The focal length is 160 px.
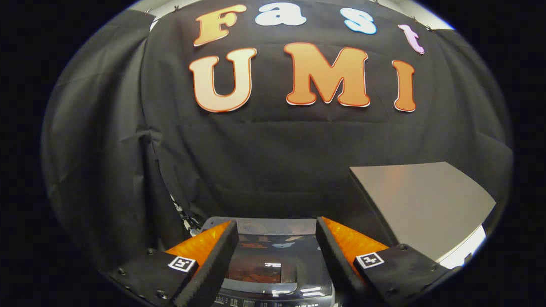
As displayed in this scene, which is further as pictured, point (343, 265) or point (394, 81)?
point (394, 81)

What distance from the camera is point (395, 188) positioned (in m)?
0.258

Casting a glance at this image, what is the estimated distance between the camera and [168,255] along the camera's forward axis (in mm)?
64

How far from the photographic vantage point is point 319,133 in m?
0.669

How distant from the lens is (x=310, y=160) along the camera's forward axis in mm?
717

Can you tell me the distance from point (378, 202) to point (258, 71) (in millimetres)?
648

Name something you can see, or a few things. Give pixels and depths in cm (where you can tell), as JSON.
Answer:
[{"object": "control panel", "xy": [252, 305]}, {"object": "grey tabletop", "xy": [427, 206]}, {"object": "top-loading washing machine", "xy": [272, 298]}, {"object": "black cloth wall", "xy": [262, 161], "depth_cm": 74.1}]

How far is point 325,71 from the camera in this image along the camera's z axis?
0.562m

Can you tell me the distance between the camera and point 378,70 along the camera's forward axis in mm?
532

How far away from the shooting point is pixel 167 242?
0.674 m

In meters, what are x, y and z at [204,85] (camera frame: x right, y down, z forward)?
(-0.309, -0.349, 0.630)

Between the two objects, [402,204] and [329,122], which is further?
[329,122]

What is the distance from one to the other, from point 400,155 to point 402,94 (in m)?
0.360

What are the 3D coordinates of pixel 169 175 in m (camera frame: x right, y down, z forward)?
(-0.542, 0.128, 0.723)

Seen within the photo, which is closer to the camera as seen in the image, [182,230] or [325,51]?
[325,51]

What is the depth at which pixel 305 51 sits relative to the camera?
536 millimetres

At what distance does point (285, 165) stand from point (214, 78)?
55.3cm

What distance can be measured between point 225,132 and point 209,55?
435 millimetres
